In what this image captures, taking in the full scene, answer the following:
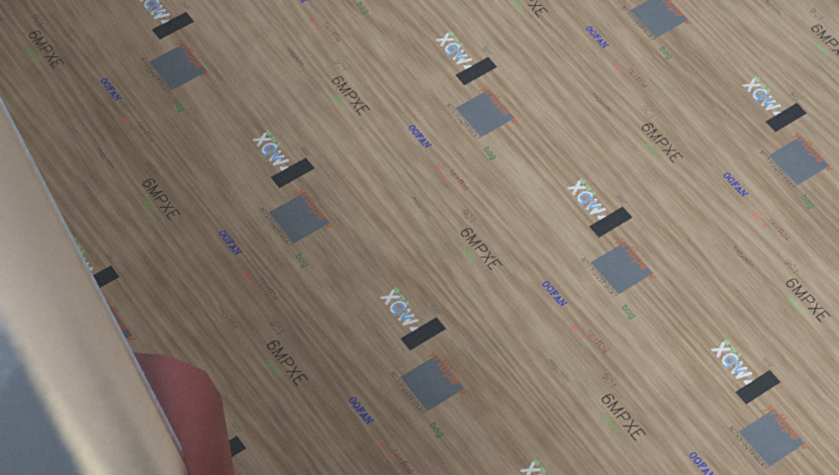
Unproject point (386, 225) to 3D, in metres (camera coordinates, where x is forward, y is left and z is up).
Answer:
(1.866, 0.028, 0.010)

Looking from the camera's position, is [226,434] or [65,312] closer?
[65,312]

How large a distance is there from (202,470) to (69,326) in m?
0.17

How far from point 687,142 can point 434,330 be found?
11.29 inches

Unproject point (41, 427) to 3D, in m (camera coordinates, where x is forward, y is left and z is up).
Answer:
(0.743, 0.125, -0.063)

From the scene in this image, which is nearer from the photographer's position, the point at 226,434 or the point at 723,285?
the point at 226,434

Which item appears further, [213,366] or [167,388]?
[213,366]

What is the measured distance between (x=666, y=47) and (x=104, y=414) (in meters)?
1.27

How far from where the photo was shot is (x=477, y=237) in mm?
1861

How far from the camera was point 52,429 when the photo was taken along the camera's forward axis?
748 mm

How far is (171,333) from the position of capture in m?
1.80

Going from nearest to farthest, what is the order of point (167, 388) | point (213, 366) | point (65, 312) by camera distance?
point (65, 312)
point (167, 388)
point (213, 366)

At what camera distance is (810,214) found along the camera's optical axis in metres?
1.88

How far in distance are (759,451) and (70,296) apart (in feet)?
3.65

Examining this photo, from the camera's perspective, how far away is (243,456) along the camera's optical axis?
1745mm

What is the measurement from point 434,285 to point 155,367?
951mm

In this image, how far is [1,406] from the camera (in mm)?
723

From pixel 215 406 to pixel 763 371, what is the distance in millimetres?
955

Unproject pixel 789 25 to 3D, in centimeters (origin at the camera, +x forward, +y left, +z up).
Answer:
(199.0, -32.8, 18.8)

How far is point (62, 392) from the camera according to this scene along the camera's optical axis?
73.6 cm

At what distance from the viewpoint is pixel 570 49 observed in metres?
1.97

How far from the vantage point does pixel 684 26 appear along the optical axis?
78.25 inches

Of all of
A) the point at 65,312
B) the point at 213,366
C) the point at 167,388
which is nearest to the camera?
the point at 65,312
